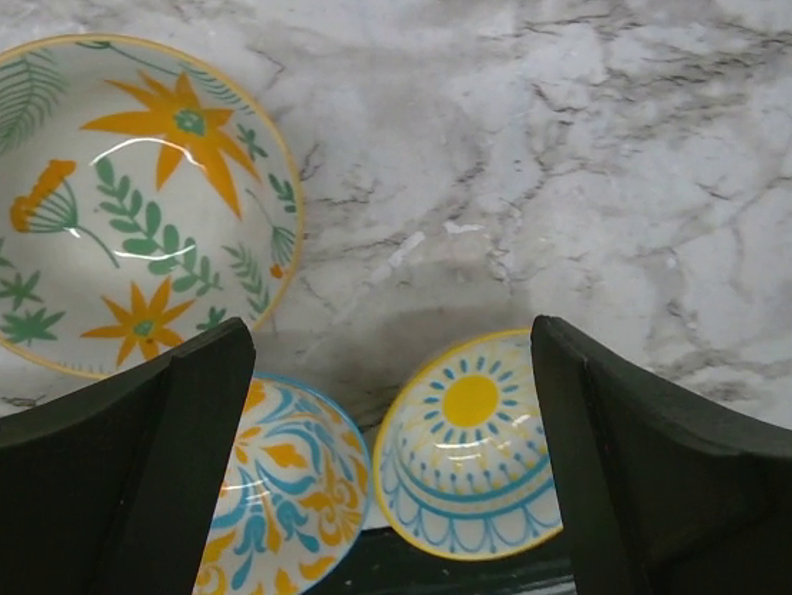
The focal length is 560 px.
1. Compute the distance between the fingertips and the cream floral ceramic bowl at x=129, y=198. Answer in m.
0.146
